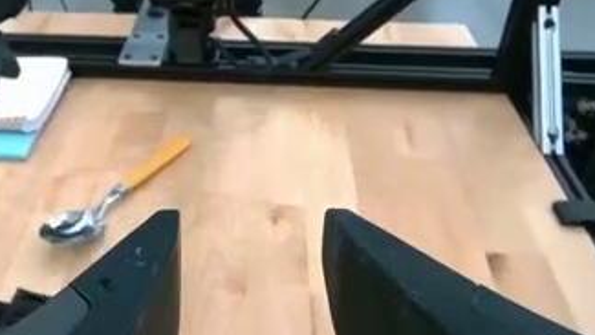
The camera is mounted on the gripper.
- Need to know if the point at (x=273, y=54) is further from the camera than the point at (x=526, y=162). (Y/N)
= Y
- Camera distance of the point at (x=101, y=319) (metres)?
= 0.064
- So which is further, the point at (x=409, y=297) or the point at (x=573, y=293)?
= point at (x=573, y=293)
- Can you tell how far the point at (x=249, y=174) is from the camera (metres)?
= 0.563
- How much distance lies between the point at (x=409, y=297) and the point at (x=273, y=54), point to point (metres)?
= 0.655
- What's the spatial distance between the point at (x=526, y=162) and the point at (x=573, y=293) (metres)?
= 0.162
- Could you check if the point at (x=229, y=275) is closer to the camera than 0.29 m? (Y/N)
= N
